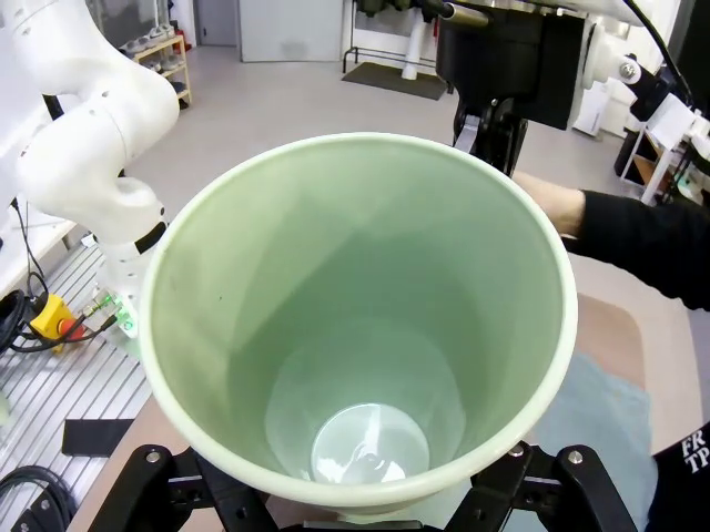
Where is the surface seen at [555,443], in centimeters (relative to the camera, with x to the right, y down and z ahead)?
(21.8, 18.8, 38.6)

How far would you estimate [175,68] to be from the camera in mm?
2588

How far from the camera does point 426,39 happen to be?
3.159 meters

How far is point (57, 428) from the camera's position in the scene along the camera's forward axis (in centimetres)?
48.9

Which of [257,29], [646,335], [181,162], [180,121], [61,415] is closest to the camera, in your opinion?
[61,415]

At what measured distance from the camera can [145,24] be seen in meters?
2.358

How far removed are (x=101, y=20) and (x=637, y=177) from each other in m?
4.099

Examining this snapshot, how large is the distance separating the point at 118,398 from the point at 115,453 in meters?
0.219

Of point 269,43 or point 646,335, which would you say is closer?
point 646,335

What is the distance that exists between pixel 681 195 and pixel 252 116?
2.853 meters

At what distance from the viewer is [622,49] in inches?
98.24

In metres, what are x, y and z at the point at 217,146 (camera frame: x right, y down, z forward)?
(-0.915, -0.832, 2.404)

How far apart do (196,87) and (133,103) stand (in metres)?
3.296

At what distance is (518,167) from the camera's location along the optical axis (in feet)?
7.985

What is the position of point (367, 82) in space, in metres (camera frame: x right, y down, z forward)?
(0.070, -1.688, 3.247)

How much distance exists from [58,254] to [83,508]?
0.630 meters

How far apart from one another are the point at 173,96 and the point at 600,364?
693 mm

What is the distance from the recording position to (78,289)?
0.673m

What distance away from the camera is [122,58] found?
41.1cm

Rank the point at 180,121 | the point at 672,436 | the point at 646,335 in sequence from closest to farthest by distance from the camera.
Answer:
1. the point at 672,436
2. the point at 646,335
3. the point at 180,121

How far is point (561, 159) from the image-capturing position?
101.67 inches

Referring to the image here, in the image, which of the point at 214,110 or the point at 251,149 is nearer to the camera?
the point at 251,149

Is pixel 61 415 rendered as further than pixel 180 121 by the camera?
No
